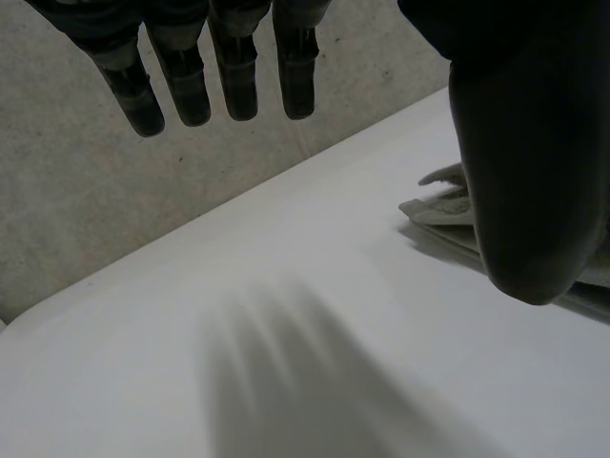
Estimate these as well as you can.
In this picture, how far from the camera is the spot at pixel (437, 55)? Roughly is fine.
0.75 metres
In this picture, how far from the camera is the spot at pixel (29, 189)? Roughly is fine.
0.55 metres
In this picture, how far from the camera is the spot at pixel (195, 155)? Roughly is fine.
0.63 metres
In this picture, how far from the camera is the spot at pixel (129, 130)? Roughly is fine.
0.58 metres
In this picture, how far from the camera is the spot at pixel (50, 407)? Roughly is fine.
0.31 metres
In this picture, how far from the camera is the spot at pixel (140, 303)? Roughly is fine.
0.43 metres
